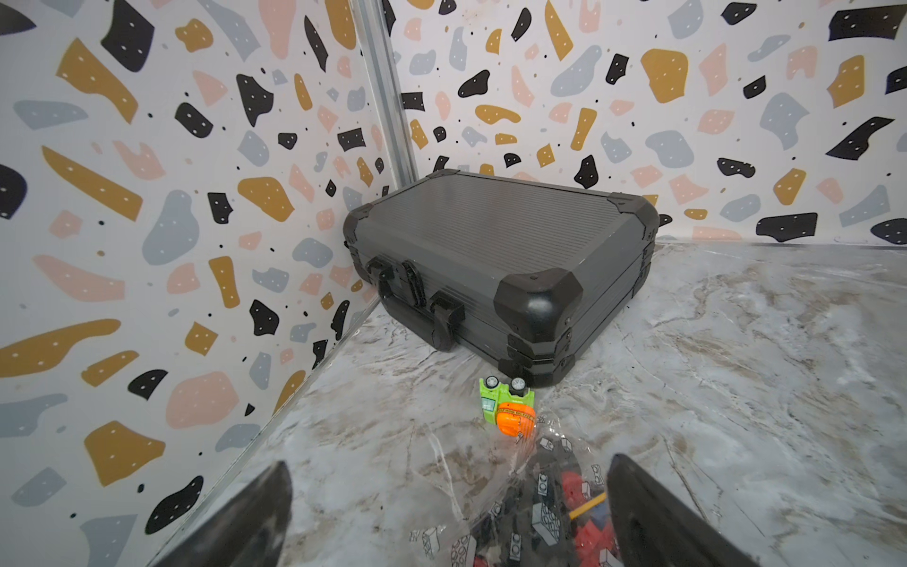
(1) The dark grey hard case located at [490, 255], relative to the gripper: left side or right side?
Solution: Should be right.
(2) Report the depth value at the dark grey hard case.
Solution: 29.0 centimetres.
